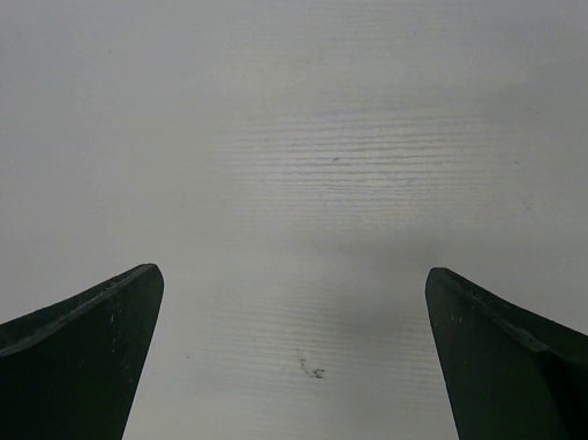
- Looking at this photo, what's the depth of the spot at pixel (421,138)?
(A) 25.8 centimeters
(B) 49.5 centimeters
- A
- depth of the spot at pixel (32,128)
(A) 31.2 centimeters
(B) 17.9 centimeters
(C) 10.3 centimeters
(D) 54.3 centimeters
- A
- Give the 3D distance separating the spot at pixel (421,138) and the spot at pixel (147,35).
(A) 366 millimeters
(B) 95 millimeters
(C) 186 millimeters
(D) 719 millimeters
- C
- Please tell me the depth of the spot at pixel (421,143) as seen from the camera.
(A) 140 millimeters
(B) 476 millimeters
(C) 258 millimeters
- C
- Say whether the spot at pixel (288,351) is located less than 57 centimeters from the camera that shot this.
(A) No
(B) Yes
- B
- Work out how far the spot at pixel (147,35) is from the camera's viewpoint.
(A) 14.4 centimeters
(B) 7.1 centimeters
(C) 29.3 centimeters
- C
